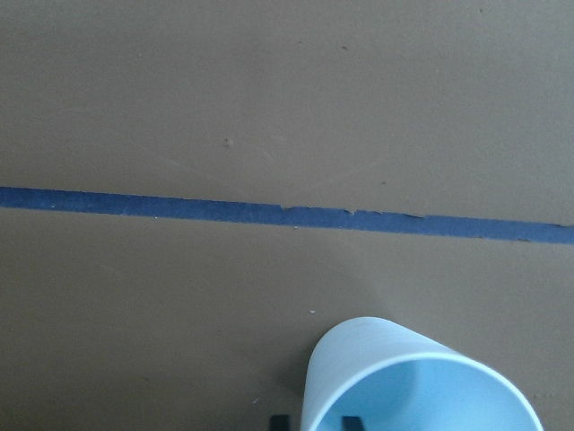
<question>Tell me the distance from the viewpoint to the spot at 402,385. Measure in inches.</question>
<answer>8.0</answer>
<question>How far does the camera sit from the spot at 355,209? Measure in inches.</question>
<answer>8.0</answer>
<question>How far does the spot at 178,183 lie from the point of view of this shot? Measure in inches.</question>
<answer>7.8</answer>
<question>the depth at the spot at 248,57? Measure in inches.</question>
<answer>7.8</answer>
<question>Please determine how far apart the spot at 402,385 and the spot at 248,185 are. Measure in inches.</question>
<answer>4.8</answer>
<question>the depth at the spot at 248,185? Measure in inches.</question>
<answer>7.9</answer>
